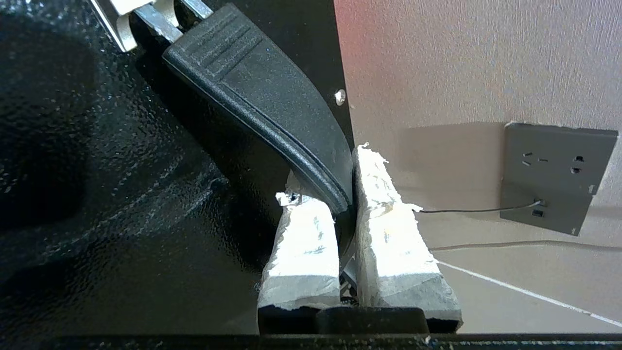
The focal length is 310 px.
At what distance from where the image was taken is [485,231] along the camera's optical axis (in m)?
0.495

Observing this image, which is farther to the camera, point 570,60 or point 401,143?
point 401,143

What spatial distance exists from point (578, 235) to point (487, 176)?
0.143 m

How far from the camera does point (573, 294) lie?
512 mm

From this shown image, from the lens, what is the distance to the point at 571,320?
0.533 meters

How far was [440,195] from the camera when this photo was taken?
0.481 m

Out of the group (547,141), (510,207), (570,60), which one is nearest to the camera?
(570,60)

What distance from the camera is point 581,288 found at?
49.2cm

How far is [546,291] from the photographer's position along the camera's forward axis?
21.26 inches

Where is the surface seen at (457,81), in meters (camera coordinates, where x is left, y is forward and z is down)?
(-0.153, 0.331, -0.101)

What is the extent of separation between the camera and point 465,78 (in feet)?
1.066

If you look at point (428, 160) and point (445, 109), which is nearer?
point (445, 109)

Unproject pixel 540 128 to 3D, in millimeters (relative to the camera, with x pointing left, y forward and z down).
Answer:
(-237, 324, -51)

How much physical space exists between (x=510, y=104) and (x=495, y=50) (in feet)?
0.207

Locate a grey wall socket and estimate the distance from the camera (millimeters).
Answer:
(554, 175), 356 millimeters

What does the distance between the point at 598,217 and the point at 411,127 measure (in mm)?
247

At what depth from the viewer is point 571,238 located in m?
0.422

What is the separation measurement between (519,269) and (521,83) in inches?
14.45
